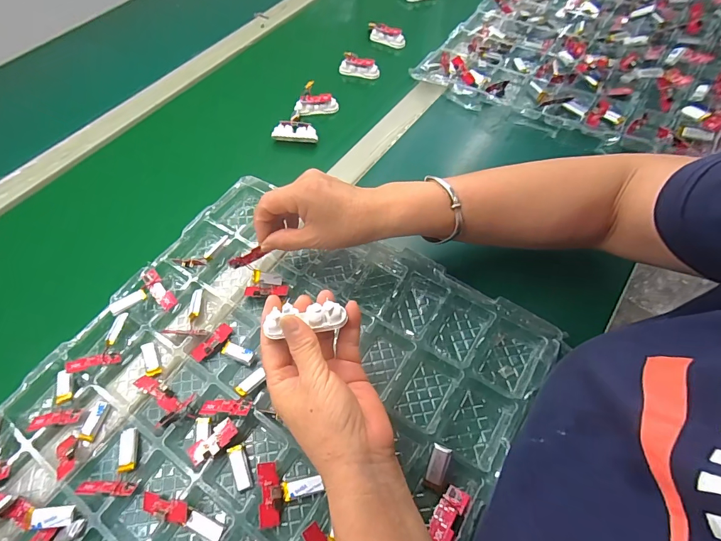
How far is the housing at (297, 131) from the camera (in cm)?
51.0
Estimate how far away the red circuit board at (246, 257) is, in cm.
37.1
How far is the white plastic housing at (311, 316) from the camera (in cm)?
28.1
